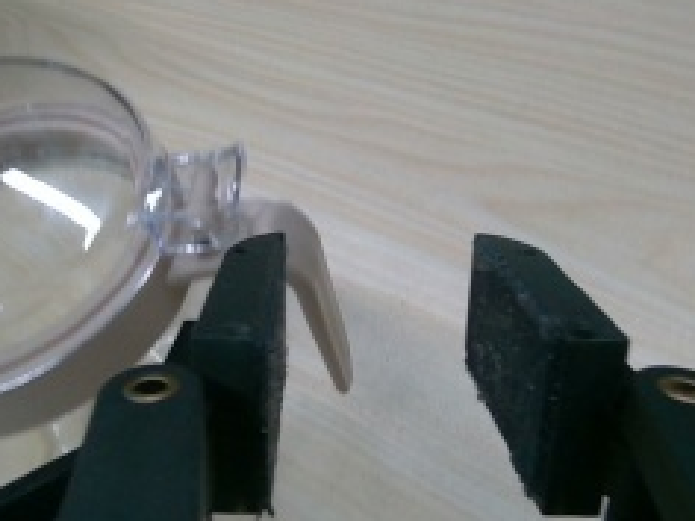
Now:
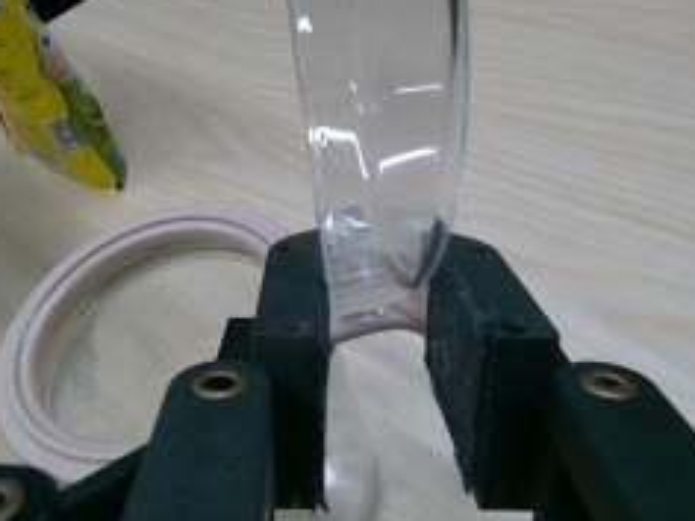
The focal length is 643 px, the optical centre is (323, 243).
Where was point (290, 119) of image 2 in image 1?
[164, 33]
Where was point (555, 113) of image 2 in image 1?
[432, 20]
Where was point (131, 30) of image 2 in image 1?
out of view
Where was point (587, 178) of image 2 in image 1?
[465, 79]
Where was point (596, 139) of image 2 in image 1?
[472, 43]
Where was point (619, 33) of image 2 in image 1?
out of view
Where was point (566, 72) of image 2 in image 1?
out of view
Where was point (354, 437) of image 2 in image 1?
hidden
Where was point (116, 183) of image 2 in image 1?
out of view
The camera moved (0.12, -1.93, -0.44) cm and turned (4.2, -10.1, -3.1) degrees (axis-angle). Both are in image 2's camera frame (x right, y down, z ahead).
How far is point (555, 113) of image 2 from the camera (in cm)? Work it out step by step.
In image 1: (432, 20)
Lens distortion: small
Corrected for the turn = (432, 20) rotated by (-4.2, 10.1, 3.1) degrees = (561, 72)
Parallax in y = 72 - 113 = -41 px
Pixels from centre = 72 - 243 = -171 px
Depth = (focal length · move down - pixels from centre · move ahead) / parallax = (643 · (-1.93) - (-171) · (-0.44)) / (-41) = (-1240.99 - 75.24) / (-41) = -1316.23 / (-41) = 32.1 cm
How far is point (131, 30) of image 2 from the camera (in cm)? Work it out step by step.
In image 1: out of view, so can't triangulate
Estimated depth ≈ 48.9 cm
